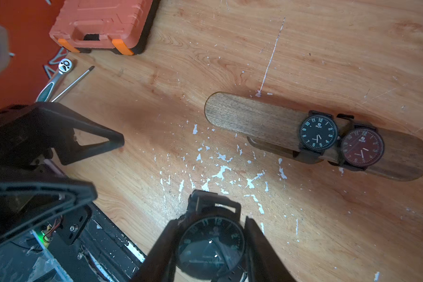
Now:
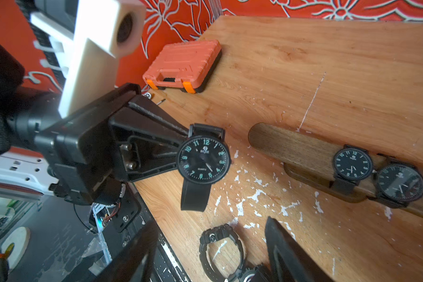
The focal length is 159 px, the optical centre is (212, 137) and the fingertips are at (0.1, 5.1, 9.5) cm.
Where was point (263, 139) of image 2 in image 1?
[222, 113]
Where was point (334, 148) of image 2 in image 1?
[299, 116]
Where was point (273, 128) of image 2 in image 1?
[233, 99]
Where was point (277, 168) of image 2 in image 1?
[240, 139]
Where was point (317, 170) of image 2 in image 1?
[282, 143]
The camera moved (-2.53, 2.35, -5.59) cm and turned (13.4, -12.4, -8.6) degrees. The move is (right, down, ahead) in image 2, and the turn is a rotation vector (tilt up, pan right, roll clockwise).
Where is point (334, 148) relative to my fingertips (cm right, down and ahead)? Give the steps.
Match in image 1: (299, 116)
Lens distortion: small, but non-square pixels can throw off triangulation
Depth: about 22.4 cm
Right of the camera: about 17.3 cm
Down from the camera: about 1.4 cm
Offset = (right, down, depth) - fingertips = (17.3, 1.4, 22.4) - (0.1, 5.1, 9.5) = (17.2, -3.7, 12.9) cm
Would closing now pinch that exact spot? no
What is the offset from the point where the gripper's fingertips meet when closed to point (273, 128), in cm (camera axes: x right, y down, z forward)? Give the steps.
Match in image 1: (233, 99)
Lens distortion: small, but non-square pixels can throw off triangulation
Depth: about 27.4 cm
Right of the camera: about 10.6 cm
Down from the camera: about -1.4 cm
Offset = (right, down, depth) - fingertips = (10.6, -1.4, 27.4) - (0.1, 5.1, 9.5) = (10.5, -6.5, 17.9) cm
Would closing now pinch that exact spot? no
